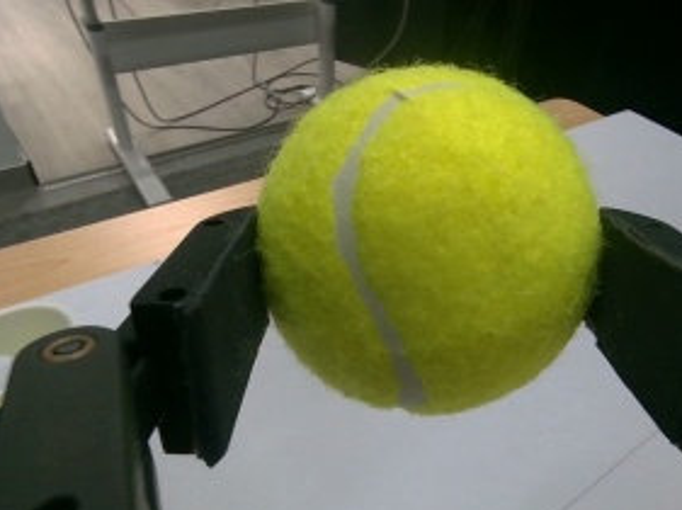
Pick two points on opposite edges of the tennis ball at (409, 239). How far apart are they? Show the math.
Actual size ≈ 5.3 cm
Edges: (258, 239), (598, 239)
Size in the image = 598 - 258 = 340 px
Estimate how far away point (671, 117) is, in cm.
129.3
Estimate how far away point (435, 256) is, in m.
0.07
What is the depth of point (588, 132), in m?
0.62
